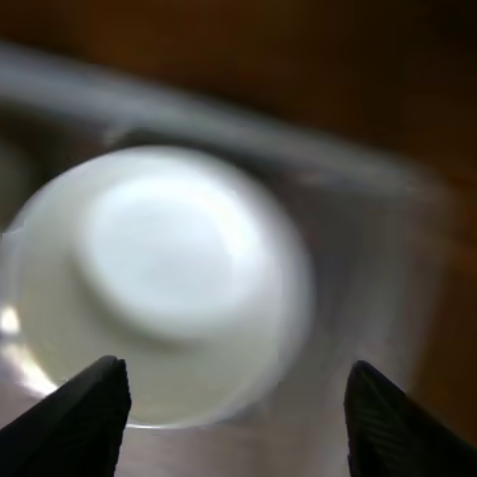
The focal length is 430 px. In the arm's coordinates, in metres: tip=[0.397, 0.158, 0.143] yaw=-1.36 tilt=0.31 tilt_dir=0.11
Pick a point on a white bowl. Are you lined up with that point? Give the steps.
White bowl: at (159, 281)
Going straight down, the gripper lands at: (224, 268)
Gap right in the picture ≈ -0.035 m
Gap up in the picture ≈ -0.008 m
Picture right, in the arm's axes = (cos(yaw), sin(yaw)) = (cos(-1.36), sin(-1.36)) = (0.209, -0.978)
Picture up, in the arm's axes = (-sin(yaw), cos(yaw)) = (0.978, 0.209)
Move = gap right × picture right + gap up × picture up = -0.035 × (0.209, -0.978) + (-0.008) × (0.978, 0.209) = (-0.015, 0.033) m
New position = tip + move = (0.397, 0.158) + (-0.015, 0.033) = (0.382, 0.191) m
Distance to move = √((-0.015)² + 0.033²) = 0.036 m
Lined up (within 0.02 m)? 0.036 ≥ 0.02, so no
